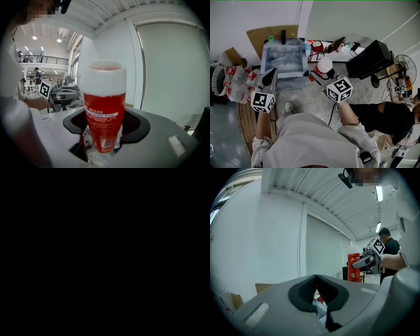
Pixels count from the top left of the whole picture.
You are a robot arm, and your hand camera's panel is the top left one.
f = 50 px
[INFO] point (137, 48) vs the bottle at (105, 108) nearer: the bottle at (105, 108)
[INFO] point (77, 50) depth value: 385 centimeters
[INFO] which nearer point (144, 63) or point (78, 115): point (78, 115)
[INFO] depth order point (125, 54) vs point (67, 74) - farther: point (67, 74)
